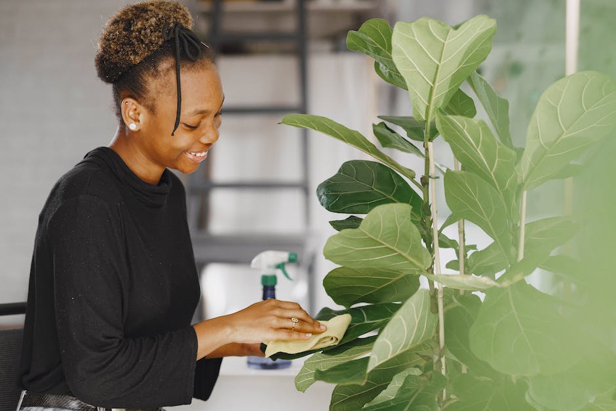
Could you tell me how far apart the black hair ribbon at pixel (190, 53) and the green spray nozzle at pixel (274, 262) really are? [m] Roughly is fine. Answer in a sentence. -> The green spray nozzle at pixel (274, 262) lies at a distance from the black hair ribbon at pixel (190, 53) of about 0.6 meters.
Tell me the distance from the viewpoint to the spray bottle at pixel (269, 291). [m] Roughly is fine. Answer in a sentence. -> The camera is separated from the spray bottle at pixel (269, 291) by 2.0 meters.
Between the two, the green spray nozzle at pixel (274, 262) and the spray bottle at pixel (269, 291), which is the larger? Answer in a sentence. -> Between the spray bottle at pixel (269, 291) and the green spray nozzle at pixel (274, 262), the bigger item is the spray bottle.
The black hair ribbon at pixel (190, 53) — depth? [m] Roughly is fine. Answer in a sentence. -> The black hair ribbon at pixel (190, 53) sits 1.6 meters from the camera.
